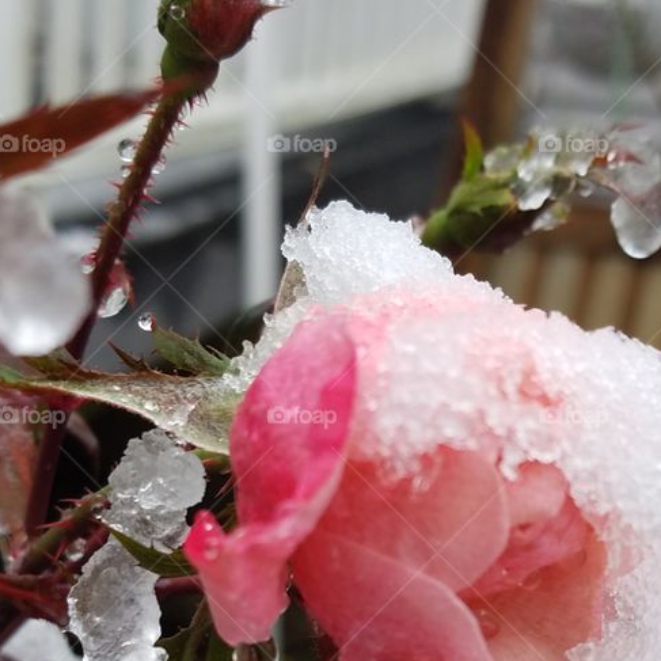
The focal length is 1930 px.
Operator: What is the depth value of the spot at pixel 582,629?
[a] 0.334 metres
[b] 0.172 metres
[c] 0.088 metres
[d] 0.651 metres
Robot: [b]
Operator: Next, the distance between the curled petal at 278,477 and the thorny stem at 106,270.
[a] 0.055 metres
[b] 0.109 metres
[c] 0.216 metres
[d] 0.028 metres
Robot: [a]
Operator: From the camera's viewpoint, is the thorny stem at 106,270 closer in than the curled petal at 278,477?
[a] Yes
[b] No
Robot: [b]
Operator: How far does the spot at pixel 517,437 lie from the point of view of this shot?
[a] 0.359 metres
[b] 0.242 metres
[c] 0.163 metres
Robot: [c]
Operator: How far does the spot at pixel 501,479 lie from the point of view of this shot?
[a] 0.035 metres
[b] 0.016 metres
[c] 0.162 metres
[d] 0.076 metres
Robot: [c]
Operator: Given 0.34 metres, is the spot at pixel 542,350 nearer the camera than that?
[a] No
[b] Yes
Robot: [b]
Operator: I'd like to know the distance between the spot at pixel 582,629 and the spot at pixel 517,437. Report lengths in metres.
Robot: 0.020 metres
